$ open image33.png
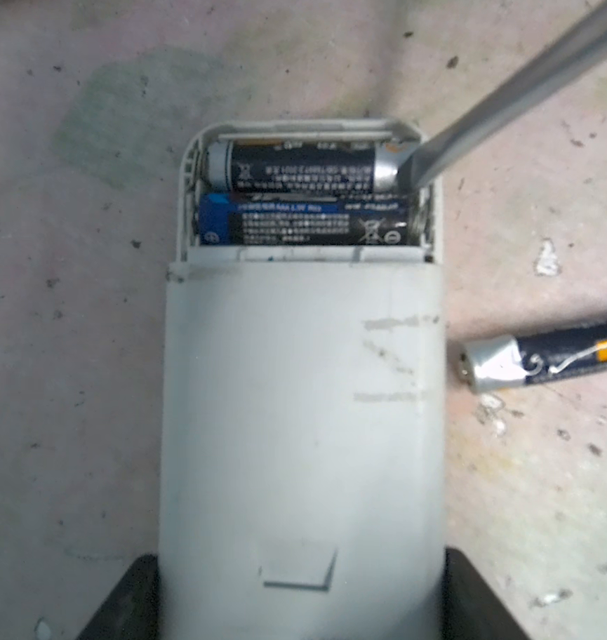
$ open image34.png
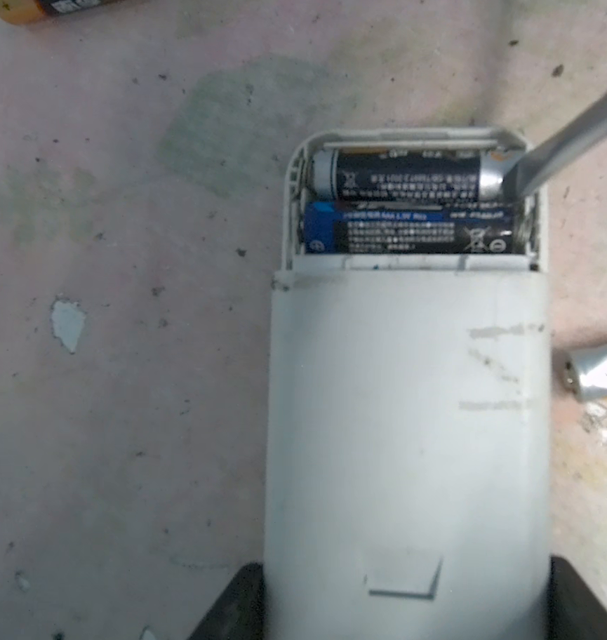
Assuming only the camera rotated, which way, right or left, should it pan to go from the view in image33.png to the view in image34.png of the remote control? Left
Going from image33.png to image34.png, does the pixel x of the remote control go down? No
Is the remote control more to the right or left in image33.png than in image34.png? Left
